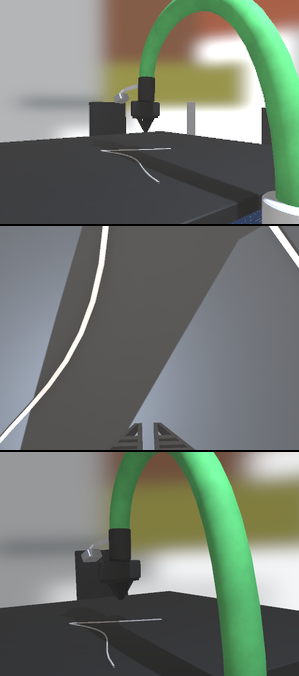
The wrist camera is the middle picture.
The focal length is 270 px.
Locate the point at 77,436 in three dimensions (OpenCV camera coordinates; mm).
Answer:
(-65, 89, 246)

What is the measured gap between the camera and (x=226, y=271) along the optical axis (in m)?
0.181

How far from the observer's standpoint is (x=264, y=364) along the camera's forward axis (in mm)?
214

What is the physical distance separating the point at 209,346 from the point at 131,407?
0.084 metres

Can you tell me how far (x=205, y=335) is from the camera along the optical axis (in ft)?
0.662

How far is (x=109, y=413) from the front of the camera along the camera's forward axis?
235mm

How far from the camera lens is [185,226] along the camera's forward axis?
168mm

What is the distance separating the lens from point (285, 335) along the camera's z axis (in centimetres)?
20.3

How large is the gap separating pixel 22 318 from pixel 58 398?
7.4cm

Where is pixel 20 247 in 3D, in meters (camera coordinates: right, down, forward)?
(-0.082, -0.058, 0.172)

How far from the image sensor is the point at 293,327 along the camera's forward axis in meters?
0.200

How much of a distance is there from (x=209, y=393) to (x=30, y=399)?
0.149 metres

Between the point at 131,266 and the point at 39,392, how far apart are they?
0.130m

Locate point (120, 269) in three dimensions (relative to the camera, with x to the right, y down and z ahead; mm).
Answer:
(-19, -45, 179)

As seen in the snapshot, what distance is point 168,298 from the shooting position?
189 millimetres

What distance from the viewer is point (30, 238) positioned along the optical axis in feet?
0.558
